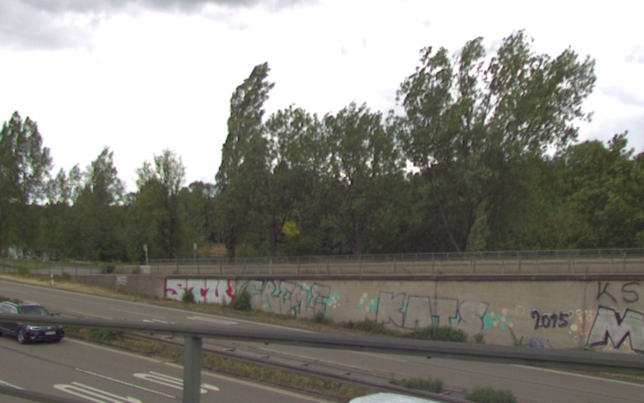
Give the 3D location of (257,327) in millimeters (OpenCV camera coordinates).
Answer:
(-3752, 7144, 41482)

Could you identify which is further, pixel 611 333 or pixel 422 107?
pixel 422 107

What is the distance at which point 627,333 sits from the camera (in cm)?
3214

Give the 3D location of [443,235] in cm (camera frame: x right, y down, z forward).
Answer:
(985, 268, 5859)

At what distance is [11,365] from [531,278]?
77.3ft

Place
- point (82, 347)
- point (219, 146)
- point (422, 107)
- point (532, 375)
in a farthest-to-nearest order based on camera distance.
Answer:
point (219, 146), point (422, 107), point (82, 347), point (532, 375)

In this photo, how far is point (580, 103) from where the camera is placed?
53.7 meters

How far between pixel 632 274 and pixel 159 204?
56.1m

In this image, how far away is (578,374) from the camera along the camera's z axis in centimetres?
3060

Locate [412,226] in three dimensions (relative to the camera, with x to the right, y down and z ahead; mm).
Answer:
(7521, 2064, 60348)

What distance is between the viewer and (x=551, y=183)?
53506 mm

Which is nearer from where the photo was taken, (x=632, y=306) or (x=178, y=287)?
(x=632, y=306)

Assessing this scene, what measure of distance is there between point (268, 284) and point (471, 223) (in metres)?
17.7

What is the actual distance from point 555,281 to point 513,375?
21.5 ft

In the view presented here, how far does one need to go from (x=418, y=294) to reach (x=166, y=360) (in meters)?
15.3

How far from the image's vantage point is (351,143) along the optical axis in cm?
4879

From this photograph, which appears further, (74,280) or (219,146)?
(219,146)

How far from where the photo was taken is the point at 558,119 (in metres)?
50.6

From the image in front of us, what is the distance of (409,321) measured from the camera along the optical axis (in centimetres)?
3953

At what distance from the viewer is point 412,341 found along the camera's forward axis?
124ft

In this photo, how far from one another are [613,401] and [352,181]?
102 feet

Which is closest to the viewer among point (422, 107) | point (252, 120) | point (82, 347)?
point (82, 347)

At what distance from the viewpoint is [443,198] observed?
194ft
